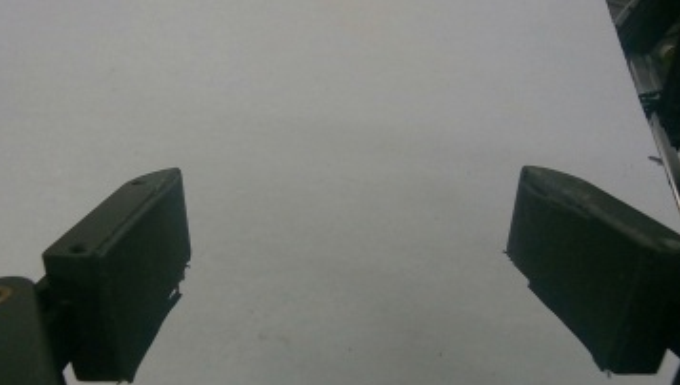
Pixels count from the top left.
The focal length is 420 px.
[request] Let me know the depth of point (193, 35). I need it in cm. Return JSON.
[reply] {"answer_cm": 22.3}
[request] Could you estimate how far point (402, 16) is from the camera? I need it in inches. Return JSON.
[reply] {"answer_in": 9.3}
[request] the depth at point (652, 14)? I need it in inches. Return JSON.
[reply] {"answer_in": 34.2}
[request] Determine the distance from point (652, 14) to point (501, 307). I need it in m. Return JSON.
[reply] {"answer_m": 1.006}
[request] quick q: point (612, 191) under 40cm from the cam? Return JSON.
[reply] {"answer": true}
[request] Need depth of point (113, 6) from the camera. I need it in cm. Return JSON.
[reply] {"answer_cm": 23.6}
